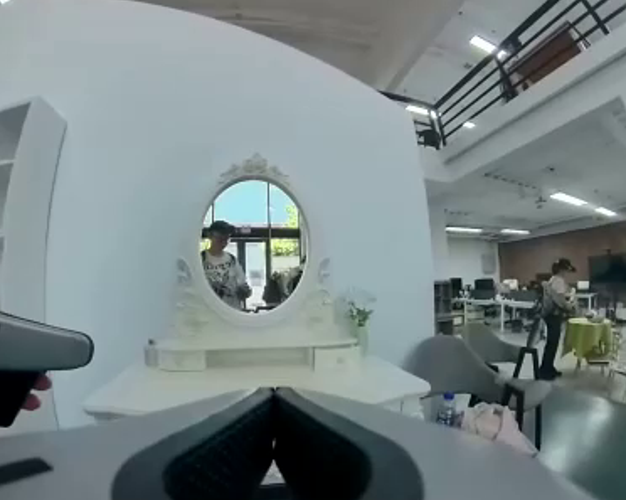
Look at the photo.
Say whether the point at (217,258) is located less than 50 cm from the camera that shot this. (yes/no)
No
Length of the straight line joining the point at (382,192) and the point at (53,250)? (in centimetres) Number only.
157.4
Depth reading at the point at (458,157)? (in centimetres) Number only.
330.3
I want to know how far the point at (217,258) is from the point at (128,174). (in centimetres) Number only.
55.7
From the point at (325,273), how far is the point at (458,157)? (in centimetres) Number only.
330.2
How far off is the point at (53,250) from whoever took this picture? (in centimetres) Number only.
77.4
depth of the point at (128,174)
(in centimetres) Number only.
91.2
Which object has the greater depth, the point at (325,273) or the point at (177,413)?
point at (325,273)
